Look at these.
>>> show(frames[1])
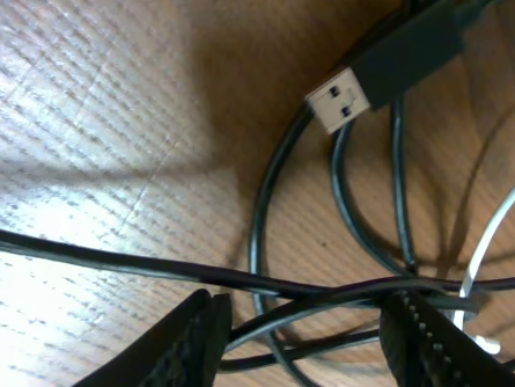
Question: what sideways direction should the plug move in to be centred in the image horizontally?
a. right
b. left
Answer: b

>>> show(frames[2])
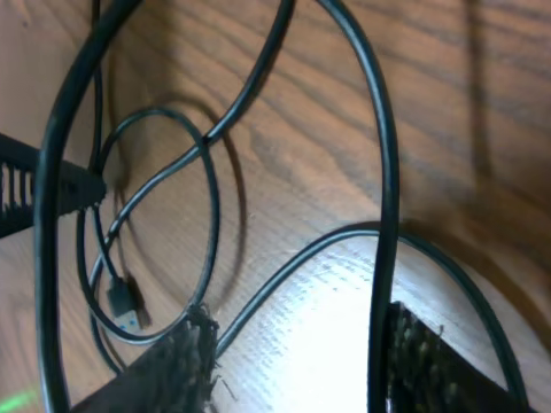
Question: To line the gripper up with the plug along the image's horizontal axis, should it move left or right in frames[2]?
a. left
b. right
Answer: a

